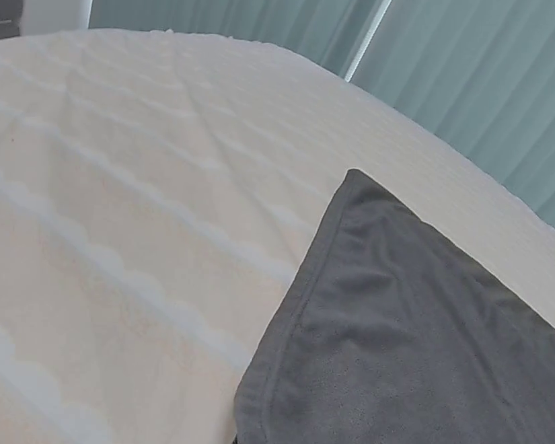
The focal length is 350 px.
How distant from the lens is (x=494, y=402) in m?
0.215

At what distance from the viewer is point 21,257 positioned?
0.158m

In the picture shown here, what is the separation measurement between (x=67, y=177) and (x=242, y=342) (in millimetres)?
170

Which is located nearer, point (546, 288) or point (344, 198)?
point (344, 198)

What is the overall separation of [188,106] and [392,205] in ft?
0.853

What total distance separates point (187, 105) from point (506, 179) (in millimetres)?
1618

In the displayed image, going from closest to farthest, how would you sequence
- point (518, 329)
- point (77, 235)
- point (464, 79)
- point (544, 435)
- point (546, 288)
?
1. point (77, 235)
2. point (544, 435)
3. point (518, 329)
4. point (546, 288)
5. point (464, 79)

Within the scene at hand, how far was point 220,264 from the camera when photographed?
218 millimetres

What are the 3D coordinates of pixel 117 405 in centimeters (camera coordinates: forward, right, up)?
(12.0, -6.6, -7.3)

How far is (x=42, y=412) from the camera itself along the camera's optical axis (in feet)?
0.345

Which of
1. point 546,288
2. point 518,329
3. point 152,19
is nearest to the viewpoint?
point 518,329

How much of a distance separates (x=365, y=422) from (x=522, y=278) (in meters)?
0.496

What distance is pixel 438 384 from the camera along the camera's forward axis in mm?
203

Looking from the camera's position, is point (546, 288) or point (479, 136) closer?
point (546, 288)

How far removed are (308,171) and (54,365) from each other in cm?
33.4

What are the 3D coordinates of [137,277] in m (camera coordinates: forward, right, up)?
(0.181, -0.076, -0.028)

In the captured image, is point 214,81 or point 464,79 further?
point 464,79

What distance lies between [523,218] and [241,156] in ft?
3.144

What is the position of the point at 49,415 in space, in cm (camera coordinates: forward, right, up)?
(10.5, -9.1, -7.2)

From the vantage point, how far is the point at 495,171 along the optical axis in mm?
1553

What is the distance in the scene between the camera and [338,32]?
62.41 inches

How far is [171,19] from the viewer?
5.974ft

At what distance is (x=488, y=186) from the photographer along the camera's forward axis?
102.8cm
